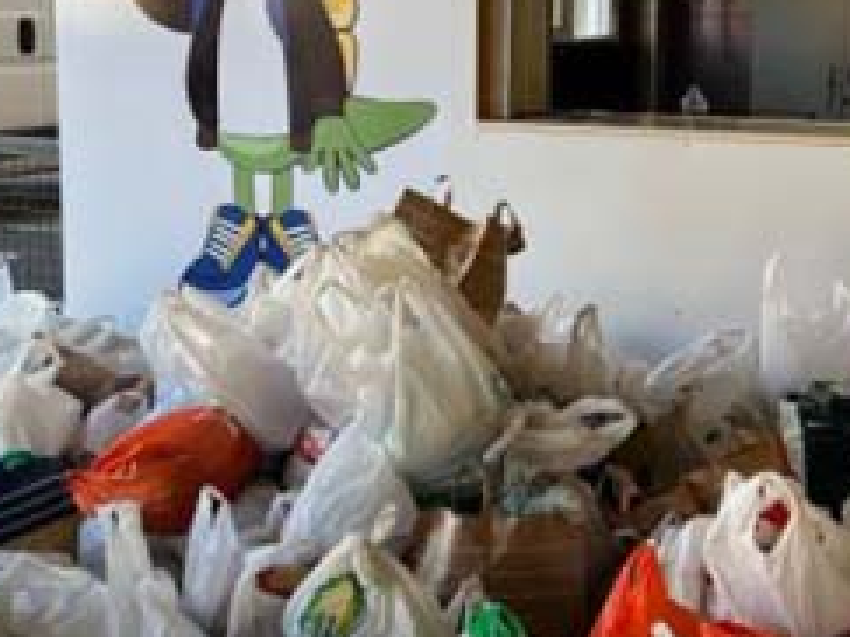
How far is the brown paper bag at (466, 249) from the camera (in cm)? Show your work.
Edges: (404, 189), (504, 308)
Actual size ~ 33.0 cm
Size in the image = sqrt((504 - 404)**2 + (308 - 189)**2) = 155 px
Focal length ~ 2040 px
Distance from the camera = focal length * actual size / size in the image = 2040 * 33.0 / 155 = 434.3 cm
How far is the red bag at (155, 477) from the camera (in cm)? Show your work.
Edges: (86, 514), (235, 419)
Actual size ~ 36.1 cm
Size in the image = sqrt((235 - 86)**2 + (514 - 419)**2) = 177 px
Distance from the camera = focal length * actual size / size in the image = 2040 * 36.1 / 177 = 416.1 cm
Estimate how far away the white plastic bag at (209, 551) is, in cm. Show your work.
Edges: (229, 500), (193, 617)
Actual size ~ 22.8 cm
Size in the image = sqrt((229 - 193)**2 + (617 - 500)**2) = 122 px
Distance from the camera = focal length * actual size / size in the image = 2040 * 22.8 / 122 = 381.2 cm
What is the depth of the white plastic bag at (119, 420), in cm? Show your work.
Edges: (78, 444), (150, 394)
Actual size ~ 19.9 cm
Size in the image = sqrt((150 - 78)**2 + (444 - 394)**2) = 88 px
Distance from the camera = focal length * actual size / size in the image = 2040 * 19.9 / 88 = 461.3 cm
